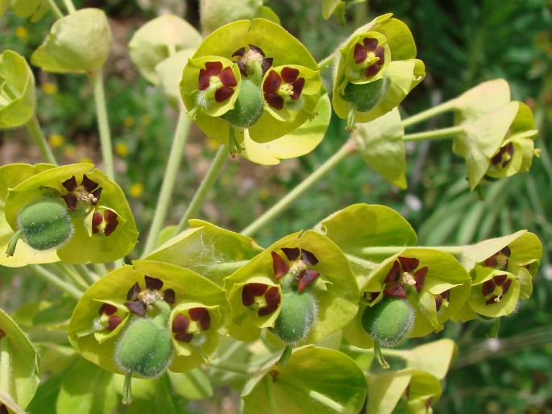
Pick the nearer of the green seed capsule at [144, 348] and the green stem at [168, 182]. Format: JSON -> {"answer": "green seed capsule"}
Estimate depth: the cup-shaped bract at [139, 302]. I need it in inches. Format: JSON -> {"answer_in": 4.0}
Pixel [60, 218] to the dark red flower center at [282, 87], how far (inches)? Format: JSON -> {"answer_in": 1.1}
